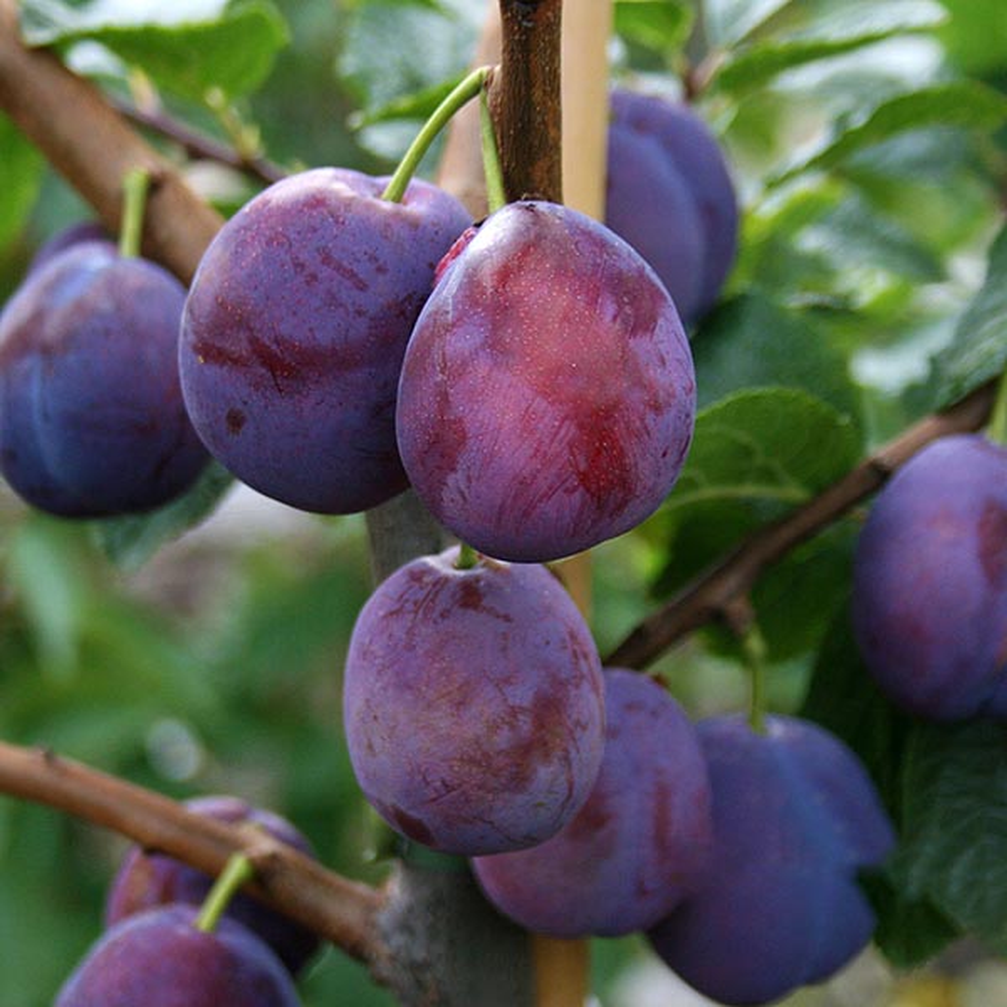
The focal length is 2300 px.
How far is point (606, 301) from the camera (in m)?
0.287
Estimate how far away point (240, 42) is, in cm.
43.2
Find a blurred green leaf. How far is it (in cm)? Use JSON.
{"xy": [161, 521], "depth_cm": 43.9}
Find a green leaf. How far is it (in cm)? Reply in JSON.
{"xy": [769, 354], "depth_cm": 42.6}
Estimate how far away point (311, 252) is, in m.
0.304
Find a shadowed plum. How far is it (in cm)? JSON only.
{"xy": [544, 386], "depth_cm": 28.5}
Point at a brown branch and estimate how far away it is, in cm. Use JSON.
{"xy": [787, 534], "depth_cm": 39.8}
